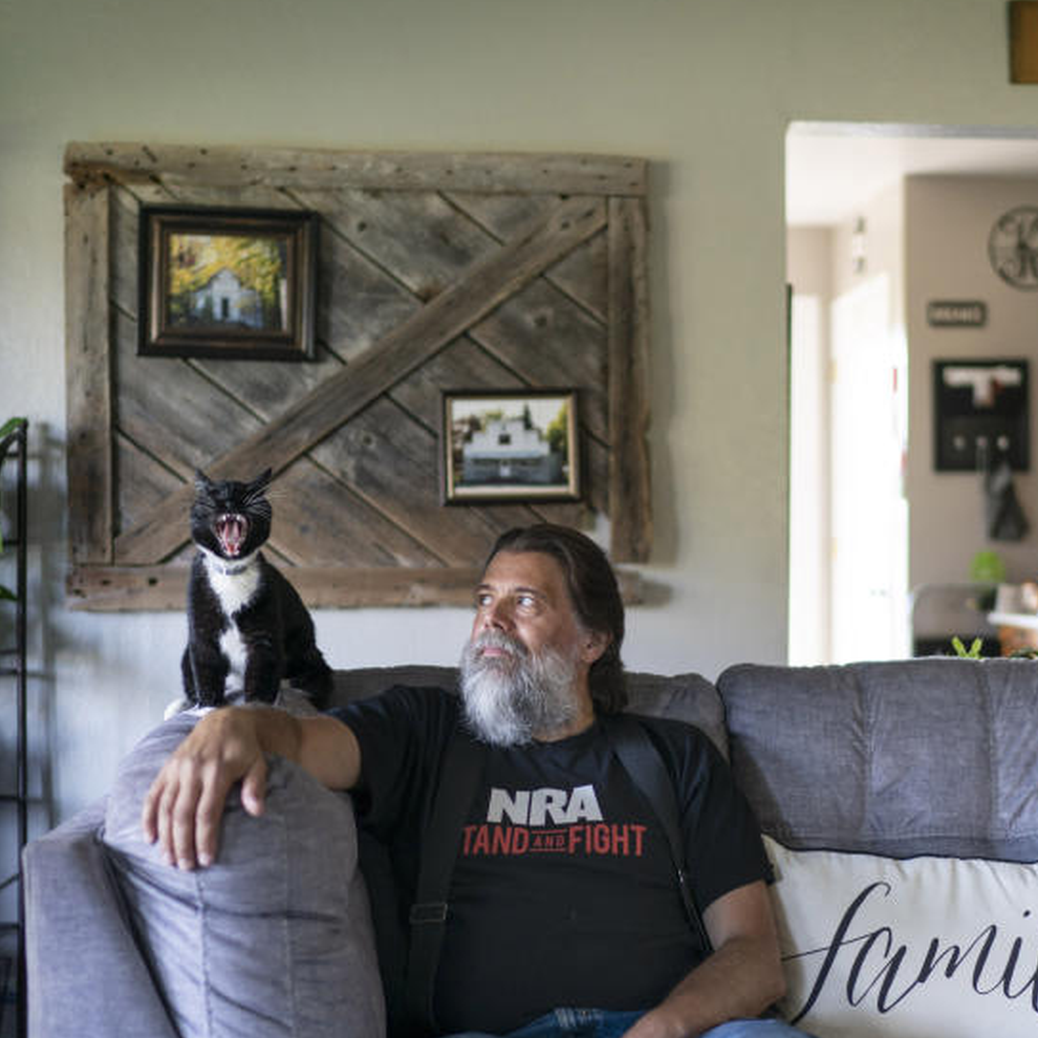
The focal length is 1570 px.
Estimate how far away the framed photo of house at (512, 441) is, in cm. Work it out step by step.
Endpoints: (442, 447), (581, 447)
Actual span ≈ 31.0 cm
Span in the image = 581 − 442 = 139 px
Depth = focal length × actual span ÷ span in the image = 1570 × 31.0 ÷ 139 = 350.1 cm
